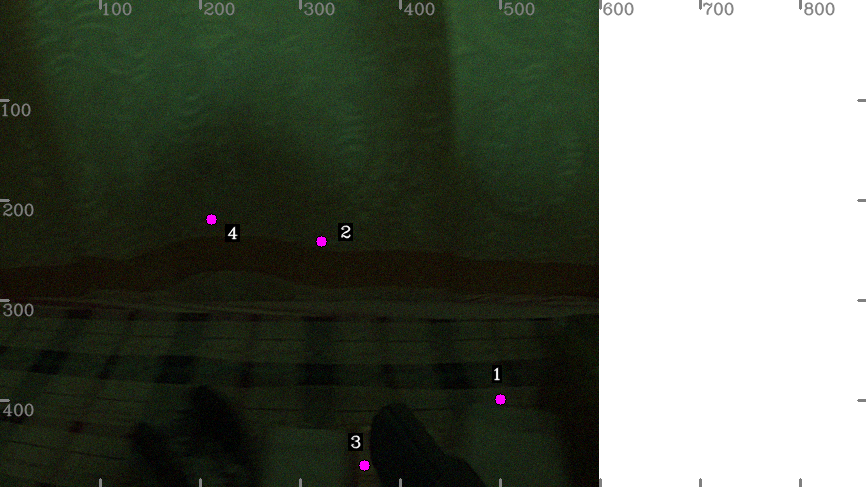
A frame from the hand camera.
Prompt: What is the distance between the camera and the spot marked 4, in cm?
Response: 35.7 cm

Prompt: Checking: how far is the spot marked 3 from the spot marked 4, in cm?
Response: 22.4 cm

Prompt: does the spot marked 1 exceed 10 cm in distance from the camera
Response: yes

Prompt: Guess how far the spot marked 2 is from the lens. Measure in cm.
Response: 34.5 cm

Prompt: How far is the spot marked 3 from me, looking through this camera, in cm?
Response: 19.2 cm

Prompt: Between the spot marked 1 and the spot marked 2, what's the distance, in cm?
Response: 16.6 cm

